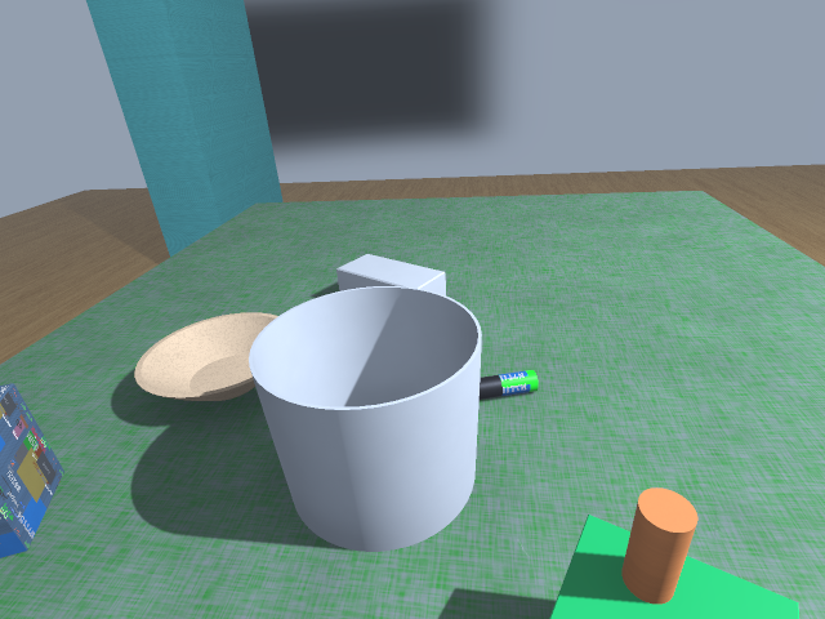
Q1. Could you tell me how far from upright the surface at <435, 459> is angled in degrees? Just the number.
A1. 2

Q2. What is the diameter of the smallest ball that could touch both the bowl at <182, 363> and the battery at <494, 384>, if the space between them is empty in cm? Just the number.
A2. 15.0

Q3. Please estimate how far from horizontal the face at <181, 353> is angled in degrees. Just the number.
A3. 42

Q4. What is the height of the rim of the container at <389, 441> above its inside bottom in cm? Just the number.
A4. 10.9

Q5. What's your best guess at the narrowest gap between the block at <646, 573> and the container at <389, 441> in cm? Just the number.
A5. 7.7

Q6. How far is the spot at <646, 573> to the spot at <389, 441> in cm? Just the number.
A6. 12.0

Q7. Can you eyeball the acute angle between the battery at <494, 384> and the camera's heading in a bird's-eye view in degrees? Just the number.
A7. 83

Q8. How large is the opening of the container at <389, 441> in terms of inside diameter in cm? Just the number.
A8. 13.4

